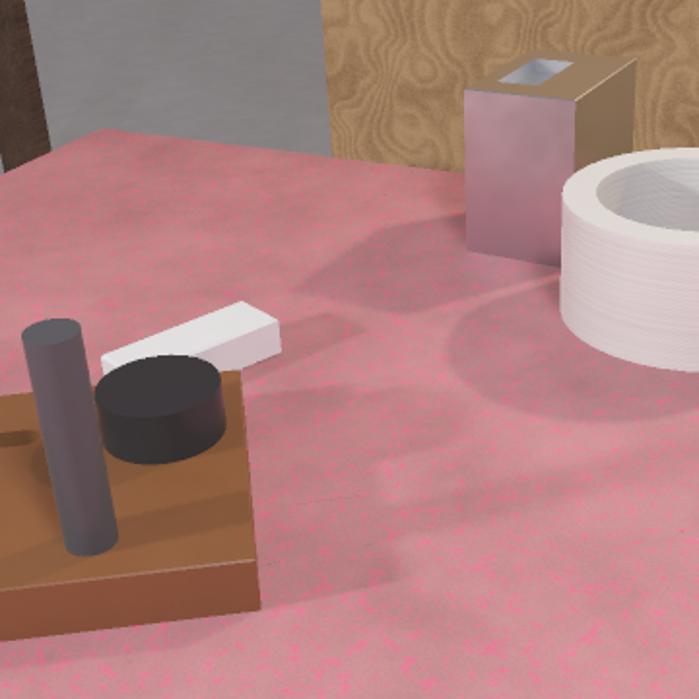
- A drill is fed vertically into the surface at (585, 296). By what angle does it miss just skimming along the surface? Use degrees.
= 0
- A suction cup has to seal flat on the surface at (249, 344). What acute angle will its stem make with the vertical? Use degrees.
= 89
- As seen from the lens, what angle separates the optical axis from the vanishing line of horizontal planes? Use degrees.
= 28
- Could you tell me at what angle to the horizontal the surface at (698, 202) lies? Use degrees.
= 90
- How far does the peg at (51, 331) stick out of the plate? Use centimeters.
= 7
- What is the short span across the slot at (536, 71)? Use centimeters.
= 2
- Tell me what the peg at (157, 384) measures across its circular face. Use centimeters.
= 4
